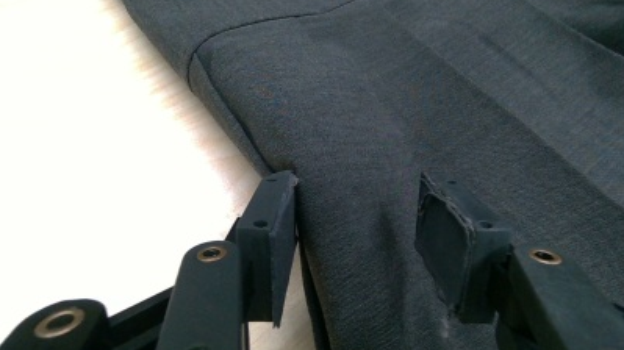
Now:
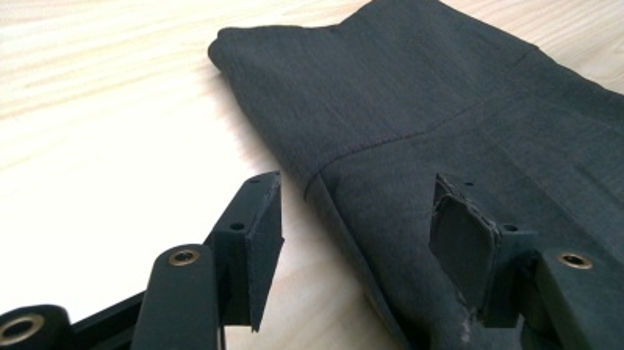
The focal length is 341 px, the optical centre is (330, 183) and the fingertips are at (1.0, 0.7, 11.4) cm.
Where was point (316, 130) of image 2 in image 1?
[197, 16]
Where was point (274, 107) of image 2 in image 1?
[157, 2]
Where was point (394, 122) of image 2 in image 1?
[284, 5]
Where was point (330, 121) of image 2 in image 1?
[214, 9]
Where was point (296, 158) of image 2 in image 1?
[175, 46]
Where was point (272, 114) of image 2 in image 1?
[154, 10]
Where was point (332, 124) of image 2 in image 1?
[215, 10]
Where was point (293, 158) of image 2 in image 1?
[173, 47]
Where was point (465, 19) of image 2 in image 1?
out of view
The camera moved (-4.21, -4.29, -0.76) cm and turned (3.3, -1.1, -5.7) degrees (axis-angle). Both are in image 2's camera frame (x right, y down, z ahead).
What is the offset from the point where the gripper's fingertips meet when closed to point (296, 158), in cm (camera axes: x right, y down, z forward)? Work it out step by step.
Same point in image 1: (175, 46)
Lens distortion: small
Without the rotation = (175, 46) rotated by (-3.3, 1.1, 5.7) degrees = (199, 55)
Parallax in y = 55 - 158 = -103 px
Pixels from centre = 55 - 183 = -128 px
Depth = (focal length * move down - pixels from centre * move ahead) / parallax = (341 * (-4.29) - (-128) * (-0.76)) / (-103) = (-1462.89 - 97.28) / (-103) = -1560.17 / (-103) = 15.1 cm
Right of the camera = (x - centre x) * depth / focal length = (296 - 330) * 15.1 / 341 = -1.5 cm
Down from the camera = (y - centre y) * depth / focal length = (158 - 183) * 15.1 / 341 = -1.1 cm
From the fingertips = (right, down, depth) - fingertips = (-1.5, -1.1, 15.1) - (1.0, 0.7, 11.4) = (-2.5, -1.8, 3.7) cm
Between the fingers? no
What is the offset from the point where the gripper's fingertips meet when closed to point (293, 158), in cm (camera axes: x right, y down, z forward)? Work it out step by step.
Same point in image 1: (173, 47)
Lens distortion: small
Without the rotation = (173, 47) rotated by (-3.3, 1.1, 5.7) degrees = (197, 56)
Parallax in y = 56 - 158 = -102 px
Pixels from centre = 56 - 183 = -127 px
Depth = (focal length * move down - pixels from centre * move ahead) / parallax = (341 * (-4.29) - (-127) * (-0.76)) / (-102) = (-1462.89 - 96.52) / (-102) = -1559.41 / (-102) = 15.3 cm
Right of the camera = (x - centre x) * depth / focal length = (293 - 330) * 15.3 / 341 = -1.7 cm
Down from the camera = (y - centre y) * depth / focal length = (158 - 183) * 15.3 / 341 = -1.1 cm
From the fingertips = (right, down, depth) - fingertips = (-1.7, -1.1, 15.3) - (1.0, 0.7, 11.4) = (-2.7, -1.8, 3.9) cm
Between the fingers? no
